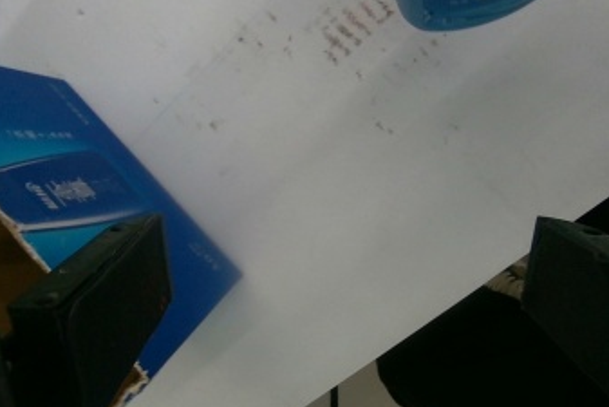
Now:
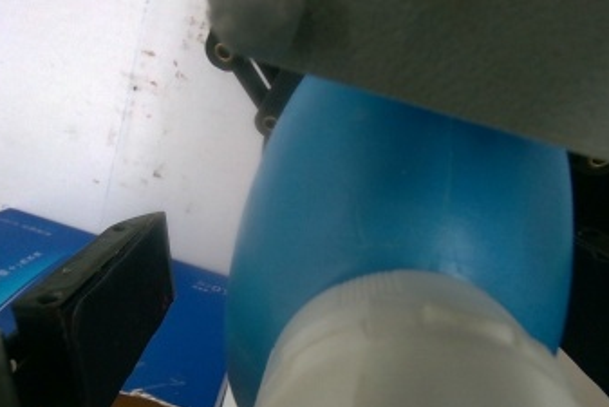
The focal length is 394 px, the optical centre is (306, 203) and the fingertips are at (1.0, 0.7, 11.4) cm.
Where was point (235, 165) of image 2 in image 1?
[289, 157]
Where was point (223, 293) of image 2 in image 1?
[212, 266]
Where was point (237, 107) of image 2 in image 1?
[322, 106]
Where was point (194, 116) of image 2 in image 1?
[278, 93]
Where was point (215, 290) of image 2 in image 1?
[207, 259]
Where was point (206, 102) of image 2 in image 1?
[297, 87]
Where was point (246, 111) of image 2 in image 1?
[329, 114]
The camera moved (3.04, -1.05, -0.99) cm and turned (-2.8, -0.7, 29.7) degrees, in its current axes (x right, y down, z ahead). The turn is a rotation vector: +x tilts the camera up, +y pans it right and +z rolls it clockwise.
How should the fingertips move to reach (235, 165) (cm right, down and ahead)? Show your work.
In image 1: (289, 157)
Lens distortion: small
Corrected for the turn = (289, 157) rotated by (2.8, 0.7, -29.7) degrees = (268, 152)
Disparity in x = 268 - 235 = 33 px
Pixels from centre = 268 - 306 = -38 px
Depth = (focal length * move right - pixels from centre * move ahead) / disparity = (394 * 3.04 - (-38) * (-0.99)) / 33 = (1197.76 - 37.62) / 33 = 1160.14 / 33 = 35.2 cm
Right of the camera = (x - centre x) * depth / focal length = (235 - 306) * 35.2 / 394 = -6.3 cm
Down from the camera = (y - centre y) * depth / focal length = (165 - 203) * 35.2 / 394 = -3.4 cm
Offset = (right, down, depth) - fingertips = (-6.3, -3.4, 35.2) - (1.0, 0.7, 11.4) = (-7.3, -4.1, 23.8) cm
Would the fingertips close on that exact spot? no
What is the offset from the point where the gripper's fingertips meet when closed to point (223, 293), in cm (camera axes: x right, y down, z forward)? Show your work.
In image 1: (212, 266)
Lens distortion: small
Corrected for the turn = (212, 266) rotated by (2.8, 0.7, -29.7) degrees = (256, 284)
Disparity in x = 256 - 223 = 33 px
Pixels from centre = 256 - 306 = -50 px
Depth = (focal length * move right - pixels from centre * move ahead) / disparity = (394 * 3.04 - (-50) * (-0.99)) / 33 = (1197.76 - 49.5) / 33 = 1148.26 / 33 = 34.8 cm
Right of the camera = (x - centre x) * depth / focal length = (223 - 306) * 34.8 / 394 = -7.3 cm
Down from the camera = (y - centre y) * depth / focal length = (293 - 203) * 34.8 / 394 = 7.9 cm
Offset = (right, down, depth) - fingertips = (-7.3, 7.9, 34.8) - (1.0, 0.7, 11.4) = (-8.3, 7.2, 23.4) cm
Would the fingertips close on that exact spot? no
